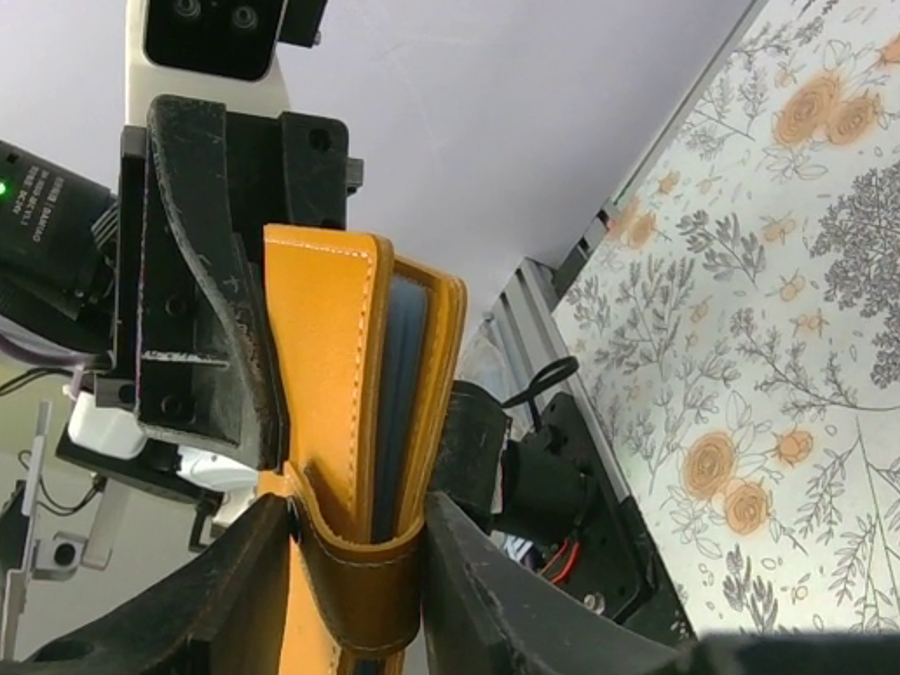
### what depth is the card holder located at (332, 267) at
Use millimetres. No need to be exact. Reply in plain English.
About 137 millimeters.

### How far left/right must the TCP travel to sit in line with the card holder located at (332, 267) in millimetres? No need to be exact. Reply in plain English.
4 millimeters left, approximately.

